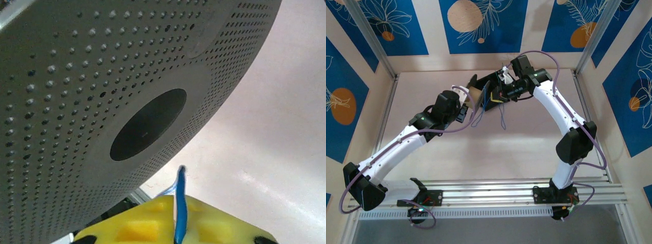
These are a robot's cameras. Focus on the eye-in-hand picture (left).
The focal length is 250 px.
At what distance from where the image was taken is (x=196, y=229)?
69 millimetres

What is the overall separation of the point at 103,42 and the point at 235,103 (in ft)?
1.038

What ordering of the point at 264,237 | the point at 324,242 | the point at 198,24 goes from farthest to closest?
the point at 324,242, the point at 198,24, the point at 264,237

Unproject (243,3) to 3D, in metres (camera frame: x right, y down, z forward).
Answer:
(0.033, -0.049, 0.100)

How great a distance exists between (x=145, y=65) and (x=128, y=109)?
0.022 metres

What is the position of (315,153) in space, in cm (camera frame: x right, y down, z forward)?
(17.9, 3.7, 28.4)

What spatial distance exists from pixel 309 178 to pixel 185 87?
0.826ft

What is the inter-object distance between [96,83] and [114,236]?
43 millimetres

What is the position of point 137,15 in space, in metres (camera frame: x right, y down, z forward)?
(-0.007, -0.029, 0.066)

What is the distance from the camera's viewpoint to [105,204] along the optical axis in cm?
16.8

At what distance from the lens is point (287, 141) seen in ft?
1.004

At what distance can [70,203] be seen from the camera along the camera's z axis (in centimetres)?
12.3

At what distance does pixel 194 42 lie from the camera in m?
0.095

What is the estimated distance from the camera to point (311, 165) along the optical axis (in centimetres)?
28.7

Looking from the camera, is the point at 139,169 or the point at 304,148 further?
the point at 304,148

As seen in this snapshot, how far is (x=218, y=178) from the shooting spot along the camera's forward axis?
1.289 feet

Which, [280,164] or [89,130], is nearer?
[89,130]

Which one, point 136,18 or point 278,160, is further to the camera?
point 278,160

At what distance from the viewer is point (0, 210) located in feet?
0.288

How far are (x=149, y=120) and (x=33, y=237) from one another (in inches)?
3.34

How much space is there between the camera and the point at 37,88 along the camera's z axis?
0.061 m

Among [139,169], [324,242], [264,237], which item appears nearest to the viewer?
[264,237]

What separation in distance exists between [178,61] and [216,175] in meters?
0.327
